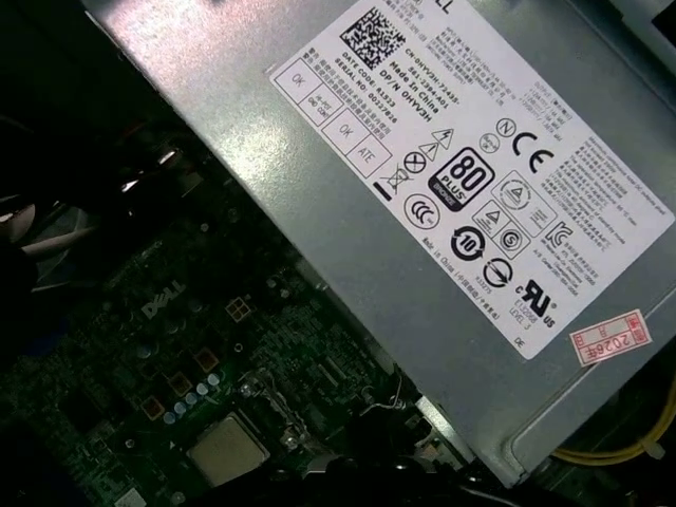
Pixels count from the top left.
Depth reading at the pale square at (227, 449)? Roughly 21.3cm
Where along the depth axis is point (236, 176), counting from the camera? Roughly 8.5cm
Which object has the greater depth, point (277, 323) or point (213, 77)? Point (277, 323)
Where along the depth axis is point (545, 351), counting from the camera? Roughly 8.2cm
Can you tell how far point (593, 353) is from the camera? Roughly 8.2cm
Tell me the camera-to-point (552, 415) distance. Roughly 8.1cm
